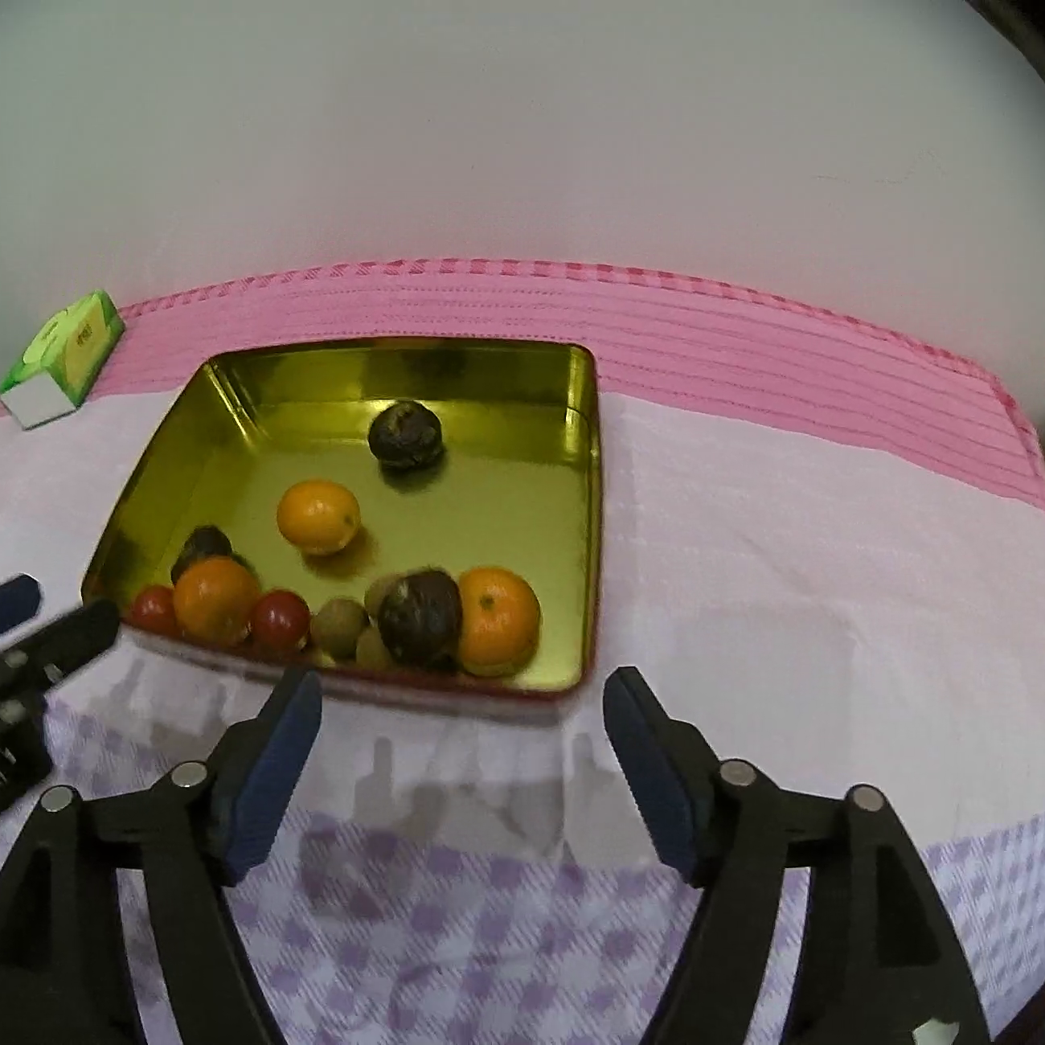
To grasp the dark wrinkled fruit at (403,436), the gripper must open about 1.5 inches.
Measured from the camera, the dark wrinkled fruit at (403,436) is 9.8 inches away.
